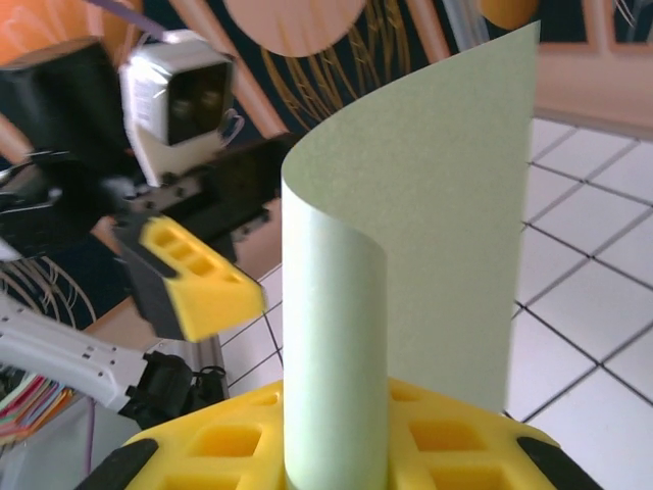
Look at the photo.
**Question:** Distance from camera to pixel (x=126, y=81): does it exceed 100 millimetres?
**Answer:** Yes

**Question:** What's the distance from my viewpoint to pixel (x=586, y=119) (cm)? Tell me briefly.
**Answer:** Seen from the camera, pixel (x=586, y=119) lies at a depth of 64.4 centimetres.

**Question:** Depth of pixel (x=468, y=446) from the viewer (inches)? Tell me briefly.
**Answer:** In camera coordinates, pixel (x=468, y=446) has a depth of 2.7 inches.

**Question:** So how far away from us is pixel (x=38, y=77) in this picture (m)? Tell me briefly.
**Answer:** Pixel (x=38, y=77) has a depth from the camera of 0.225 metres.

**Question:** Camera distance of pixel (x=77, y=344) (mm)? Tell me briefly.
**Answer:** Pixel (x=77, y=344) appears at a camera distance of 465 millimetres.

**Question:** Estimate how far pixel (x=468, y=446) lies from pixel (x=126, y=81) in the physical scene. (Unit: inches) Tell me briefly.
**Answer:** The estimated distance from pixel (x=468, y=446) to pixel (x=126, y=81) is 8.6 inches.

